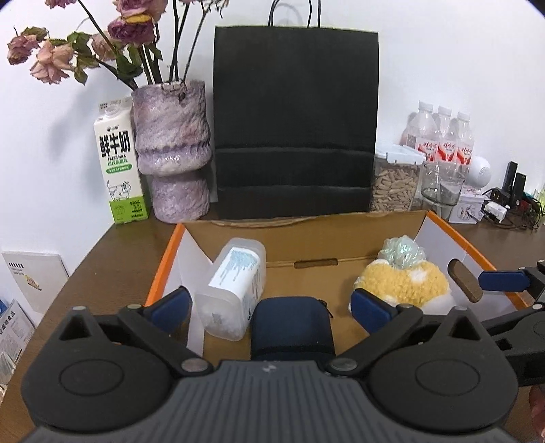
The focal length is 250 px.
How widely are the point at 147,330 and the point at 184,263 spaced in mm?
178

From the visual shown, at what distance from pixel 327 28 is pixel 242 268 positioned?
1.180 ft

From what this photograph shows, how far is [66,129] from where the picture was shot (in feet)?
1.394

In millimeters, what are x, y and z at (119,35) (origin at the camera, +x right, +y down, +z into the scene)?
(-185, -236, 202)

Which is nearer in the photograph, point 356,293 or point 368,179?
point 356,293

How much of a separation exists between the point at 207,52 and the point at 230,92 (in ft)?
0.477

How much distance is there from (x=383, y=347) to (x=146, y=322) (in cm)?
8.1

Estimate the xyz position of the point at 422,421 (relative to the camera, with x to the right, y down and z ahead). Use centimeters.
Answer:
(3.1, 4.0, 3.4)

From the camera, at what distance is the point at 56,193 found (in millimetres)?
499

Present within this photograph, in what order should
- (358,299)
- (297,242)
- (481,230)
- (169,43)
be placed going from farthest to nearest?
1. (481,230)
2. (169,43)
3. (297,242)
4. (358,299)

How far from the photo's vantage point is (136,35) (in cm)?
21.5

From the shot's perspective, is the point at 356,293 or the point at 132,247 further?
the point at 132,247

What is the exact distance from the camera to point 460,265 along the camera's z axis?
239mm

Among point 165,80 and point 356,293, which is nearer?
point 356,293

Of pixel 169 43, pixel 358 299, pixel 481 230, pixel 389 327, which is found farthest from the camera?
pixel 481 230

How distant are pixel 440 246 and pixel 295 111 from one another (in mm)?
280

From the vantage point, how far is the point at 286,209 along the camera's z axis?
1.382 ft

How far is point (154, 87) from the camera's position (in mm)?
304

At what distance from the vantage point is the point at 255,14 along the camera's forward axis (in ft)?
1.142

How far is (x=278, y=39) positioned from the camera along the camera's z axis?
0.301m

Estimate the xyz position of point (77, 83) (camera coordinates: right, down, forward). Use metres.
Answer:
(-0.434, -0.325, 0.377)

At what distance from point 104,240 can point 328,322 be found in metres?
0.395

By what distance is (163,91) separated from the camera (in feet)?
1.016
